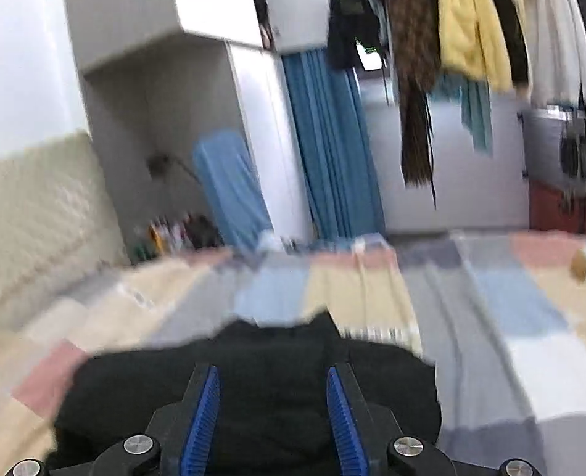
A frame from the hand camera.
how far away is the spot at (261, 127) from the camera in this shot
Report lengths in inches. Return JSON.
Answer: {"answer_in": 64.0}
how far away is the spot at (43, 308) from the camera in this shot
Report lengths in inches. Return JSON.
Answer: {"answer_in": 32.0}
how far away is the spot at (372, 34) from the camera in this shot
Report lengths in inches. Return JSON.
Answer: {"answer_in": 60.3}
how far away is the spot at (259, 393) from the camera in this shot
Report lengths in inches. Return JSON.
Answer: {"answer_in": 14.6}
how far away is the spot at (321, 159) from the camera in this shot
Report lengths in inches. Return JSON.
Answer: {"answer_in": 85.2}
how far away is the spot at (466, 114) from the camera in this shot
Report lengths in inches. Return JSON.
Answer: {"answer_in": 62.8}
